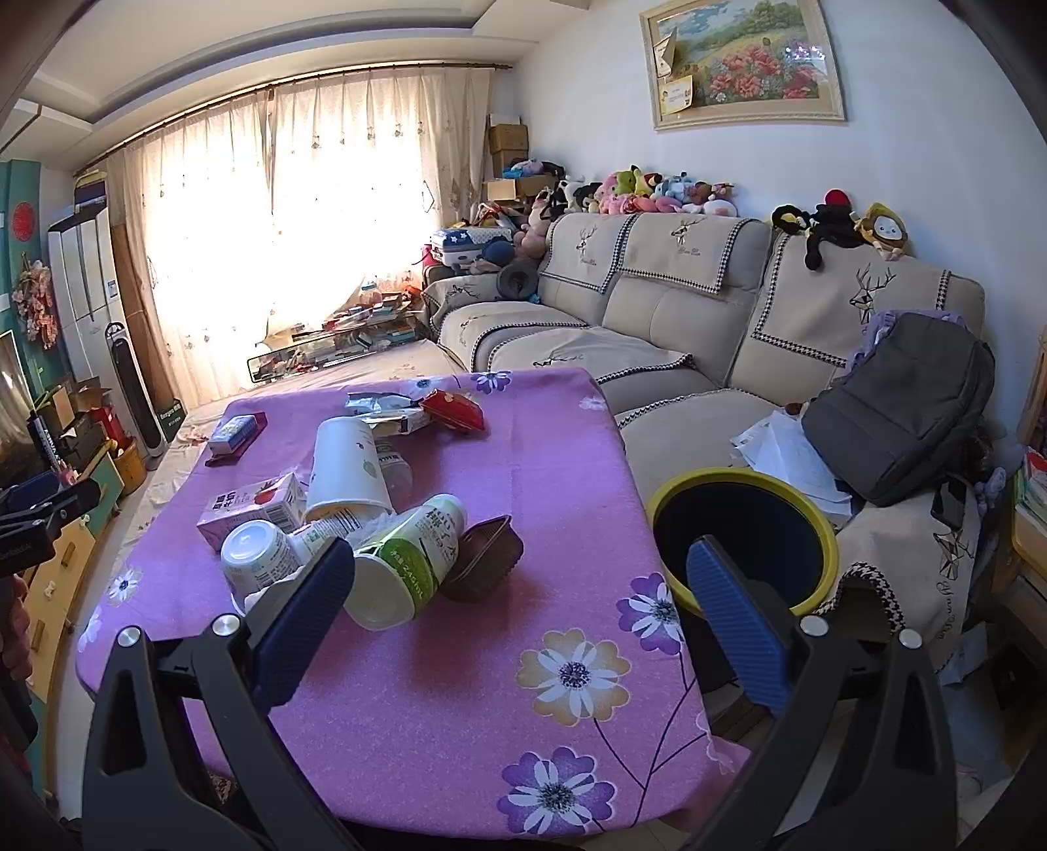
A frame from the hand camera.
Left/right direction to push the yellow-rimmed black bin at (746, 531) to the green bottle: left.
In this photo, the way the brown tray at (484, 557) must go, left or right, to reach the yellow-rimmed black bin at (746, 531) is right.
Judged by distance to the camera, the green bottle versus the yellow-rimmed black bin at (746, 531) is closer.
